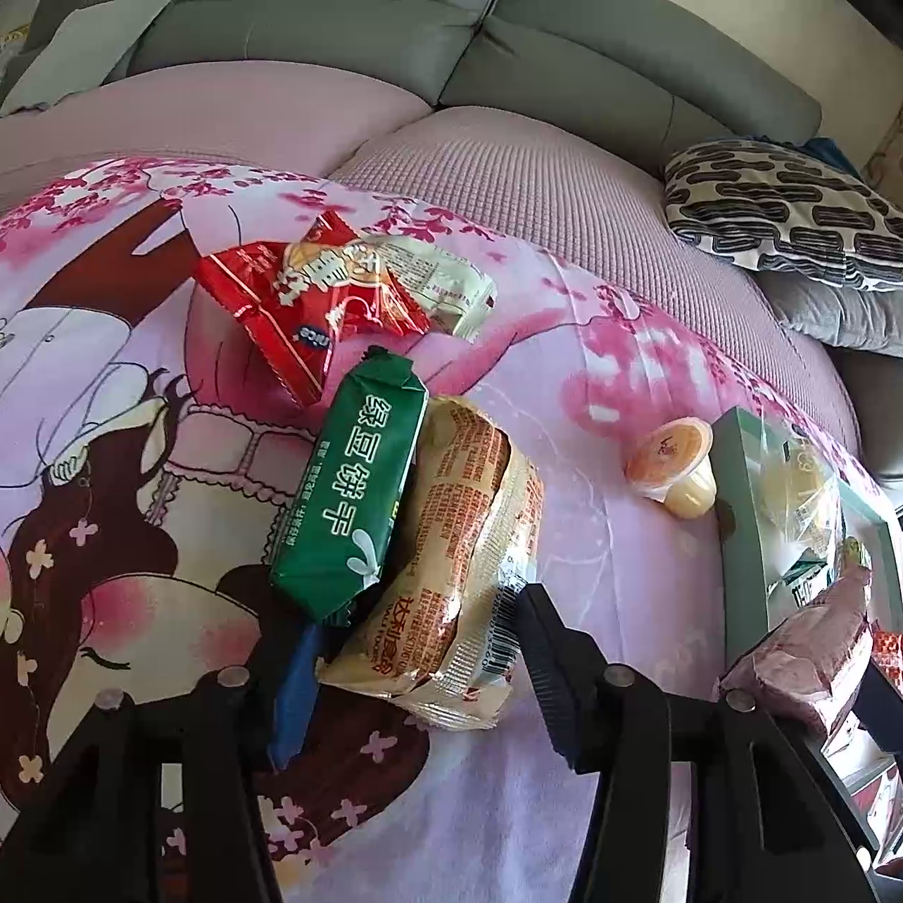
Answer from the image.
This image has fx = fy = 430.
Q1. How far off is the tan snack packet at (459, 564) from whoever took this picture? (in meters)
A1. Approx. 0.107 m.

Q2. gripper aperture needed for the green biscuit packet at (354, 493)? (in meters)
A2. Approx. 0.025 m.

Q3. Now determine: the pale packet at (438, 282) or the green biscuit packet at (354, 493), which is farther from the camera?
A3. The pale packet.

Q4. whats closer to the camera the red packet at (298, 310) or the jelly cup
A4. The red packet.

